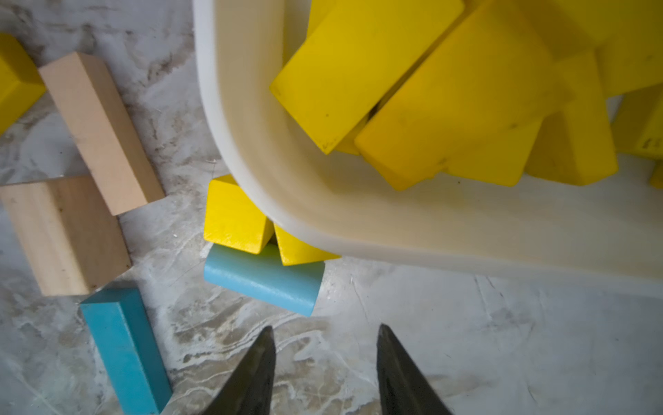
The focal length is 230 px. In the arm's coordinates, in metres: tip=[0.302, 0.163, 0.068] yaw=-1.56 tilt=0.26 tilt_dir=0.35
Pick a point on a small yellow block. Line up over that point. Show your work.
Small yellow block: at (238, 227)
Going straight down, the gripper lands at: (335, 272)
Gap right in the image ≈ -0.047 m
Gap up in the image ≈ 0.037 m
Image right, in the arm's axes = (cos(yaw), sin(yaw)) = (cos(-1.56), sin(-1.56)) = (0.011, -1.000)
Image up, in the arm's axes = (-sin(yaw), cos(yaw)) = (1.000, 0.011)
Move = gap right · image right + gap up · image up = -0.047 · (0.011, -1.000) + 0.037 · (1.000, 0.011) = (0.036, 0.047) m
Goal = tip + move = (0.302, 0.163) + (0.036, 0.047) = (0.338, 0.210) m
Length of the move = √(0.036² + 0.047²) = 0.059 m
Lined up already (within 0.02 m)? 0.059 ≥ 0.02, so no
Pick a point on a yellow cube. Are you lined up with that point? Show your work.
Yellow cube: at (572, 157)
Going straight down, the gripper lands at: (335, 272)
Gap right in the image ≈ 0.096 m
Gap up in the image ≈ 0.069 m
Image right, in the arm's axes = (cos(yaw), sin(yaw)) = (cos(-1.56), sin(-1.56)) = (0.011, -1.000)
Image up, in the arm's axes = (-sin(yaw), cos(yaw)) = (1.000, 0.011)
Move = gap right · image right + gap up · image up = 0.096 · (0.011, -1.000) + 0.069 · (1.000, 0.011) = (0.070, -0.095) m
Goal = tip + move = (0.302, 0.163) + (0.070, -0.095) = (0.372, 0.068) m
Length of the move = √(0.070² + (-0.095)²) = 0.118 m
Lined up (within 0.02 m)? 0.118 ≥ 0.02, so no
